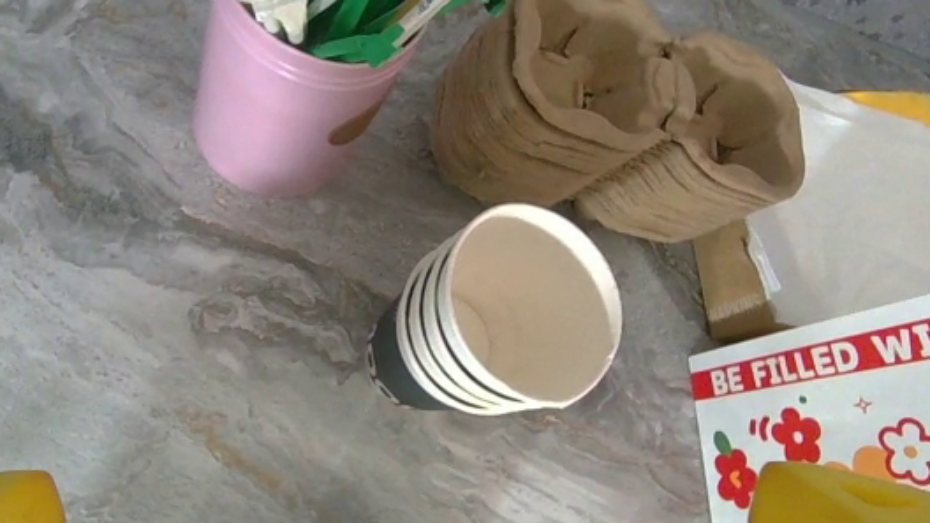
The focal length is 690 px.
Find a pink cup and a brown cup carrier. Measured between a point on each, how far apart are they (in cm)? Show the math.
Pink cup: at (280, 117), depth ≈ 35.6 cm
Brown cup carrier: at (624, 99), depth ≈ 40.4 cm
Difference across the image ≈ 19.4 cm
Depth difference = 40.4 − 35.6 = 4.8 cm
Distance = √(difference across the image² + depth difference²) = √(19.4² + 4.8²) = 20.0 cm
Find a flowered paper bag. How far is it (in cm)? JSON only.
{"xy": [844, 393], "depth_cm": 39.4}
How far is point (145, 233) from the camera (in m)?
0.415
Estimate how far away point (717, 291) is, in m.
0.515
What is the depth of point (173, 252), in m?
0.416
